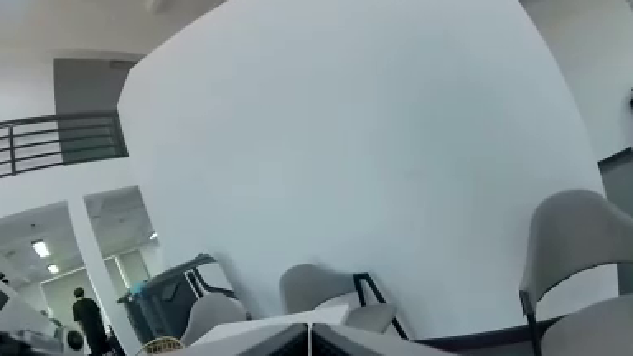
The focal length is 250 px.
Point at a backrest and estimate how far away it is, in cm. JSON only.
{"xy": [305, 285], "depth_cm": 137.6}
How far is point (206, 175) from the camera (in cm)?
203.8
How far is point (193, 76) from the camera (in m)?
1.89
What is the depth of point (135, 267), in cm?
491.0
